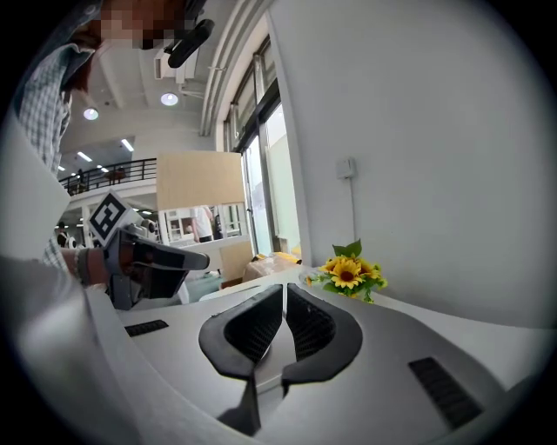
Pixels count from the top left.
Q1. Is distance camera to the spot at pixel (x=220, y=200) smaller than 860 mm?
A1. no

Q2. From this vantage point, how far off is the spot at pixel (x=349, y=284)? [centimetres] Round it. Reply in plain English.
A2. The spot at pixel (x=349, y=284) is at a depth of 29 cm.

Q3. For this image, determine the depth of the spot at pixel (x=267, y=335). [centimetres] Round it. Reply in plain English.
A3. The spot at pixel (x=267, y=335) has a depth from the camera of 8 cm.

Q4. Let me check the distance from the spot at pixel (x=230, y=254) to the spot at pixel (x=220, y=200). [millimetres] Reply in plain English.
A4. The spot at pixel (x=230, y=254) and the spot at pixel (x=220, y=200) are 644 mm apart.

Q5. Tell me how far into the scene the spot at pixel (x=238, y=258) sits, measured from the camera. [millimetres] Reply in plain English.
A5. The spot at pixel (x=238, y=258) lies at roughly 1525 mm from the camera.

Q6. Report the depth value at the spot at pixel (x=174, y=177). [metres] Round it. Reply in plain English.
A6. The spot at pixel (x=174, y=177) lies at roughly 1.11 m from the camera.

